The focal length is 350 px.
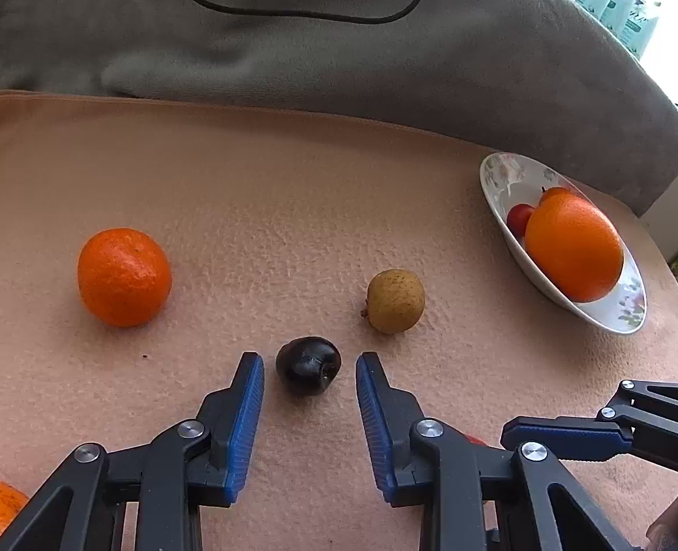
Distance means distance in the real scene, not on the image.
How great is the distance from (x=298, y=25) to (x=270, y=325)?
190 mm

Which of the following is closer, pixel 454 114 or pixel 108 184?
pixel 108 184

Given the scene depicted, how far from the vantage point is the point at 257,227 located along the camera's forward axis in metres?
0.177

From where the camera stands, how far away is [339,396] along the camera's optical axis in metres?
0.136

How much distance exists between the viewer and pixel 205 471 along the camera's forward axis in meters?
0.066

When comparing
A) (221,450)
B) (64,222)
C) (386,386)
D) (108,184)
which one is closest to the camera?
(221,450)

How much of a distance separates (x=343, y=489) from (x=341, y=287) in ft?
0.304

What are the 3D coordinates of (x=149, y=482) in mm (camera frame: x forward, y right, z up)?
(56, -38, -43)

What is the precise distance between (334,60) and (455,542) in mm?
245

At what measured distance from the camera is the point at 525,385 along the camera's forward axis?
164 millimetres

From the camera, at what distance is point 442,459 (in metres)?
0.069

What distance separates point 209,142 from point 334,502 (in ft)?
0.699

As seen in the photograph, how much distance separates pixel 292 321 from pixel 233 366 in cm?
3.3

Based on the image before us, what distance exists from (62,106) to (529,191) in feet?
1.255

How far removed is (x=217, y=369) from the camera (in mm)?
129

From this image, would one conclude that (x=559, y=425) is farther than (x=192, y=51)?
No

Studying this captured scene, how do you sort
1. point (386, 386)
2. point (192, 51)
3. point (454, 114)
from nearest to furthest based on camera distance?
1. point (386, 386)
2. point (192, 51)
3. point (454, 114)

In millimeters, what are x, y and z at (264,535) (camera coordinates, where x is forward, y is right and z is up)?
(94, -23, -89)

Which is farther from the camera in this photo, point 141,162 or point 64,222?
point 141,162

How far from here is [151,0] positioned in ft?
0.509

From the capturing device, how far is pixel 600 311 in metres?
0.205

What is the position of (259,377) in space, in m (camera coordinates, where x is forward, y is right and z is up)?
(0.108, -0.025, -0.033)

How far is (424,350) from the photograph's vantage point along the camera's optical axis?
0.529 ft
